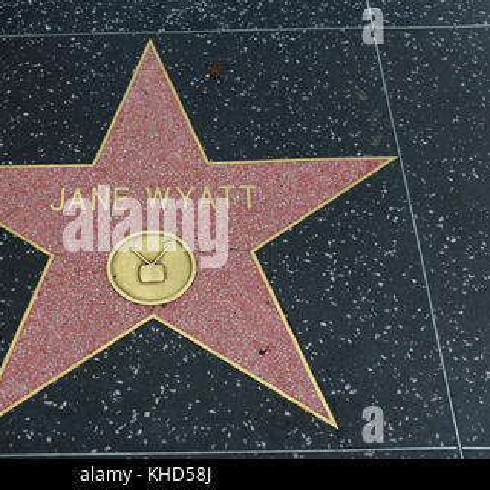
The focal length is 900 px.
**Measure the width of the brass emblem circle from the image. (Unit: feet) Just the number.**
0.5

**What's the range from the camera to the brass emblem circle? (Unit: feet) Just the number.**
5.2

